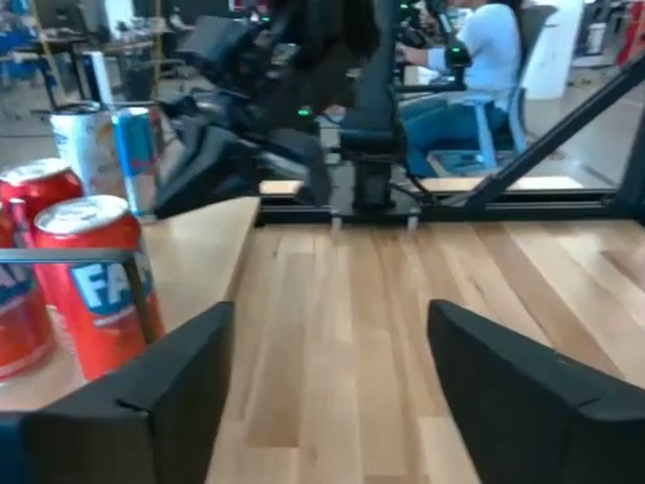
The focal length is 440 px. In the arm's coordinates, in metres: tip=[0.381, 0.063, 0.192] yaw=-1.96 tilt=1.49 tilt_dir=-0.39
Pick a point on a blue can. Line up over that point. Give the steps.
Blue can: pixel (133, 133)
Where the gripper would land: below the image
Offset right in the image ≈ -0.187 m
Offset up in the image ≈ 0.383 m
Image right, in the arm's axes = (cos(yaw), sin(yaw)) = (cos(-1.96), sin(-1.96)) = (-0.379, -0.925)
Image up, in the arm's axes = (-sin(yaw), cos(yaw)) = (0.925, -0.379)
Move = offset right × image right + offset up × image up = -0.187 × (-0.379, -0.925) + 0.383 × (0.925, -0.379) = (0.425, 0.028) m
New position = tip + move = (0.381, 0.063) + (0.425, 0.028) = (0.806, 0.091) m
Distance to move = √(0.425² + 0.028²) = 0.426 m
Lined up before moving (within 0.02 m)? 0.426 ≥ 0.02, so no
